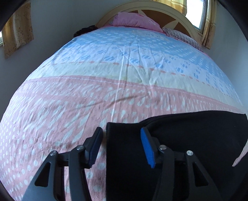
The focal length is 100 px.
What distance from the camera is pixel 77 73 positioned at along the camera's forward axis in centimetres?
19.3

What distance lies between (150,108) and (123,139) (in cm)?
7.4

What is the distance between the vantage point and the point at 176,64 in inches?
10.51

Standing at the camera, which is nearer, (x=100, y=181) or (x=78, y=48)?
(x=100, y=181)

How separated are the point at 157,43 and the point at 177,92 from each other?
0.427 meters

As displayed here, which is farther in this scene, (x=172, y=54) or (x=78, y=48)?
(x=172, y=54)

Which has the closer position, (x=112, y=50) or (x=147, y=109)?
(x=147, y=109)

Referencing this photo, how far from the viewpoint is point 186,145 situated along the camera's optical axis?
103 millimetres

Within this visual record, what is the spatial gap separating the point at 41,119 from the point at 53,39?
142.7cm

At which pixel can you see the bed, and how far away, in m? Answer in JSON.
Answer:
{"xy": [108, 86], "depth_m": 0.173}

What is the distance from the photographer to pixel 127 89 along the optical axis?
6.81 inches

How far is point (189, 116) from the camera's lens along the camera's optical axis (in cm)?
13.1

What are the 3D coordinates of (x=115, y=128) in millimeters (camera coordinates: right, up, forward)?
(-7, -27, 113)

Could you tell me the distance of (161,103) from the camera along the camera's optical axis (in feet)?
0.526

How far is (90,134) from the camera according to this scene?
117 millimetres

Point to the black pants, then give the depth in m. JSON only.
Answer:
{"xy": [178, 139], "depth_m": 0.111}

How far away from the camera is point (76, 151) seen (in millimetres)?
64

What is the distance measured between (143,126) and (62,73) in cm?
21.6

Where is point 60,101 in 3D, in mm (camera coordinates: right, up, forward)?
(-108, 8, 144)
